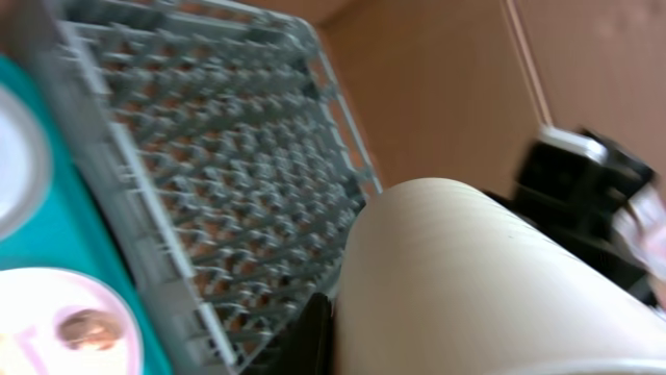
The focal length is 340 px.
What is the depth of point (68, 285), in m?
0.312
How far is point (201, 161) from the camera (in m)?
0.480
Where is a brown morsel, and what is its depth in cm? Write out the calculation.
Pixel: (91, 329)
Edges: (89, 349), (90, 309)
Size in pixels = √((90 - 89)² + (349 - 309)²) = 40 px
Actual size ≈ 3.5 cm
Distance = focal length · actual size / size in pixels = 340 · 3.5 / 40 = 29.8 cm
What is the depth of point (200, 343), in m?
0.341
